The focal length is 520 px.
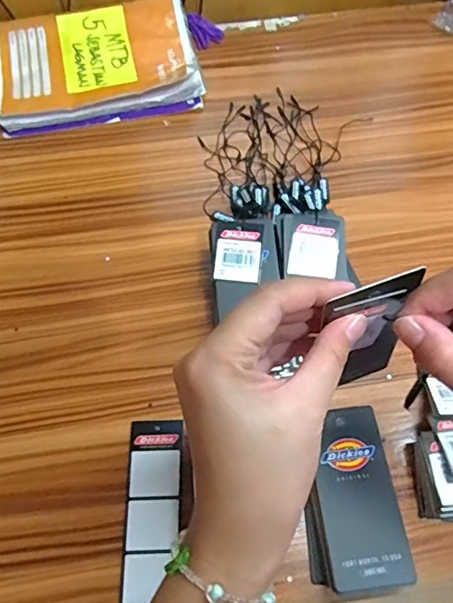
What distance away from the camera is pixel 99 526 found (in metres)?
0.35

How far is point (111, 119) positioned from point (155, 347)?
10.03 inches

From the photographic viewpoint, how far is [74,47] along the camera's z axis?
55.2 centimetres

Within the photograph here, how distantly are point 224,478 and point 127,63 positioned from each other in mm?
477

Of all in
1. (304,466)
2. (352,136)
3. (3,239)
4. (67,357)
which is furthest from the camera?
(352,136)

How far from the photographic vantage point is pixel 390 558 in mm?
309

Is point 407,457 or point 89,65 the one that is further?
point 89,65

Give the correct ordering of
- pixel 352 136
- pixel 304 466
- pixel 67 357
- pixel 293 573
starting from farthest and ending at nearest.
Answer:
1. pixel 352 136
2. pixel 67 357
3. pixel 293 573
4. pixel 304 466

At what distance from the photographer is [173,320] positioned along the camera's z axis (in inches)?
16.46

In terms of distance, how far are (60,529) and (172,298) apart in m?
0.19

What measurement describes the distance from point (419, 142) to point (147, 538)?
1.408 ft

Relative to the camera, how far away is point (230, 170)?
494 mm

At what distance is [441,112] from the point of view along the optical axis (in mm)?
524

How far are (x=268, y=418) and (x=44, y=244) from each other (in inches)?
12.54

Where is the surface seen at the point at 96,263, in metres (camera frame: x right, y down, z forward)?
(-0.111, -0.032, 0.446)

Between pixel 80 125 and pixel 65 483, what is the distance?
34.2cm

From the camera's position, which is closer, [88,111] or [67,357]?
[67,357]

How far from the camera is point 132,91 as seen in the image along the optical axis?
20.37 inches

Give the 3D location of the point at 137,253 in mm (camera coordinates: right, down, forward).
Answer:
(-77, -42, 451)

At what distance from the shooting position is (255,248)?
0.40 meters

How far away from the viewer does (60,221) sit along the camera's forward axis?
0.47 metres

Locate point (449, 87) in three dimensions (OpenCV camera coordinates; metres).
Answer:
(0.234, -0.225, 0.538)

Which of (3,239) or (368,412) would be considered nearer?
(368,412)
